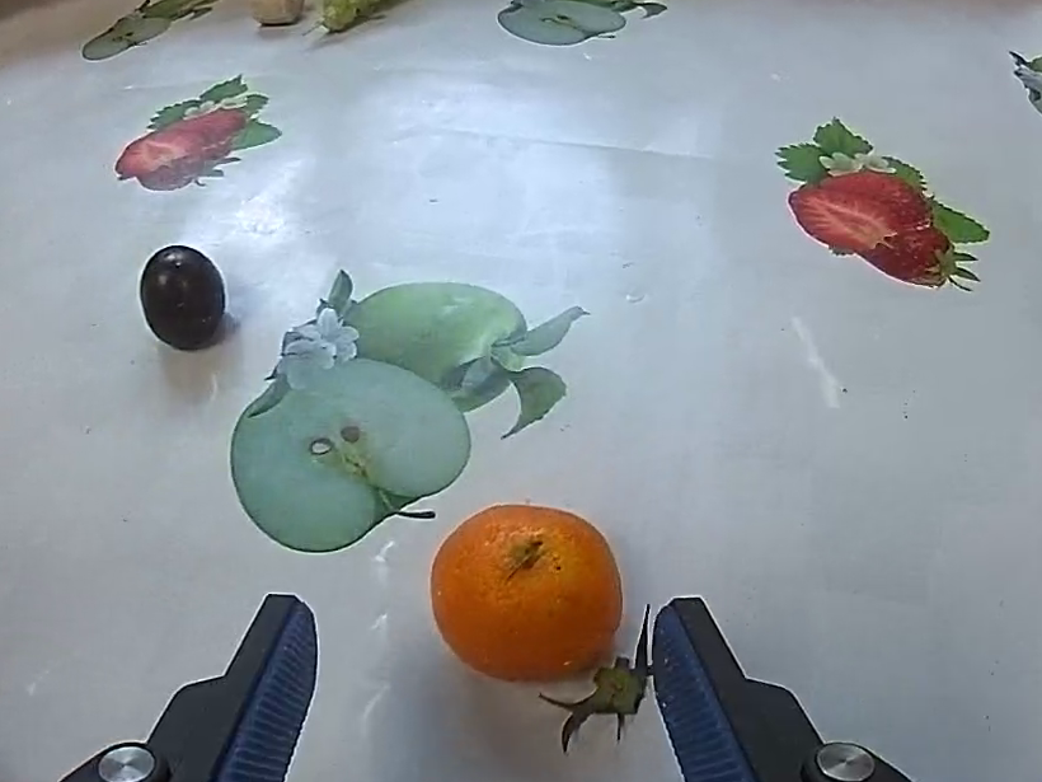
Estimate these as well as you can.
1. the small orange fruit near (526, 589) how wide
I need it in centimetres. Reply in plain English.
To fit around the small orange fruit near (526, 589), the fingers should spread 3.5cm.
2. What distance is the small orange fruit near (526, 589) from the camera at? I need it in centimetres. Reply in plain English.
The camera sees the small orange fruit near (526, 589) at a depth of 13.2cm.
